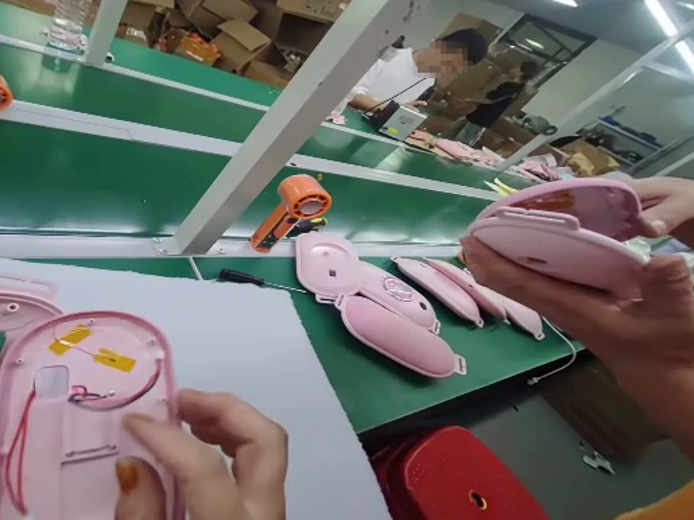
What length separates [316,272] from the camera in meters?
0.613

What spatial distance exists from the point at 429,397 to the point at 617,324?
356 millimetres

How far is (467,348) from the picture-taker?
29.46 inches

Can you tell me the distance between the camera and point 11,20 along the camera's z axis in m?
0.884

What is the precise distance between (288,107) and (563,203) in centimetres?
23.8

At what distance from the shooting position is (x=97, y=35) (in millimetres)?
763

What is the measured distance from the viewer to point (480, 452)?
0.999m

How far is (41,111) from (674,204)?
2.410 feet

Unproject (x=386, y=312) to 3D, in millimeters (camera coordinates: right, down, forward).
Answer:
(48, 94, 623)

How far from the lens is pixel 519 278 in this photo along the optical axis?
0.995 ft

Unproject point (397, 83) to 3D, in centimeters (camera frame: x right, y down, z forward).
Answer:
(23.1, -109.4, 199.3)

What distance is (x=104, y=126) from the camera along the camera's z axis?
1.888 feet

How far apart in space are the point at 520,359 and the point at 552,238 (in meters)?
0.624

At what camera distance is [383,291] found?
66.2 cm

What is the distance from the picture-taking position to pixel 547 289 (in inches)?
11.88

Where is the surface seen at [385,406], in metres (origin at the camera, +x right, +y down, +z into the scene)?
(0.038, 0.221, 0.537)
